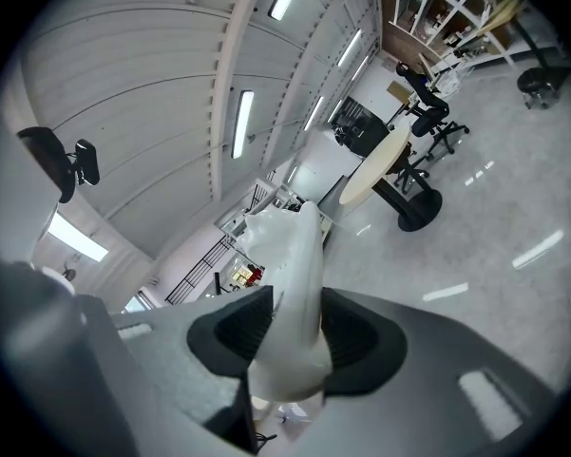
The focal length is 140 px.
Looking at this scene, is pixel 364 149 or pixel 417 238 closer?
pixel 417 238

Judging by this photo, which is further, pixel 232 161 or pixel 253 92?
pixel 232 161

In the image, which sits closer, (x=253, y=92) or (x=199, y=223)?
(x=253, y=92)

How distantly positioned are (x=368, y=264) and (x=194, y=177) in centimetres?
282.8

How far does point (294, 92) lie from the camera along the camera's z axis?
2.263 meters

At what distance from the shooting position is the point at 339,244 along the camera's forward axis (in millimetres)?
2534

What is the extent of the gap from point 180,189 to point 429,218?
125.95 inches

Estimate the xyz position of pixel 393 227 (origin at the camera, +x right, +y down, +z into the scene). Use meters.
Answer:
(1.198, 0.004, 1.355)

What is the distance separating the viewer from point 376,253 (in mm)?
1391

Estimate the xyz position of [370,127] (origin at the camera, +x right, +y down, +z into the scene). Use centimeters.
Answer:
(87.0, -104.7, 115.1)

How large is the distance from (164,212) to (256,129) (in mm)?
2338

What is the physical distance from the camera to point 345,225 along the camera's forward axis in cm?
289.3

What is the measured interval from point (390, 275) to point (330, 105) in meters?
6.069

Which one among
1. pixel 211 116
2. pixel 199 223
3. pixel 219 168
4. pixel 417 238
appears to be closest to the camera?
pixel 417 238

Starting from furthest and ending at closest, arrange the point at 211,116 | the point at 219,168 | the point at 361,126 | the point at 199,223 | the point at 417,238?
the point at 199,223 > the point at 219,168 > the point at 211,116 > the point at 361,126 > the point at 417,238

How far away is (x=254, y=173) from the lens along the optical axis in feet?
12.536

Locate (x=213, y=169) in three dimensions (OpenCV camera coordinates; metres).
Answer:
(-1.287, -1.019, 2.303)

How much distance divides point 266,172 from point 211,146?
7.257 ft

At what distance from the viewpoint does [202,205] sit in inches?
114.27

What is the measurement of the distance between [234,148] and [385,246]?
243.6 cm

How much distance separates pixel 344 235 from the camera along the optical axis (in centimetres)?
260.9

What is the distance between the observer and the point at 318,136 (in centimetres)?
447.4

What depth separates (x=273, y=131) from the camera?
310.1 cm
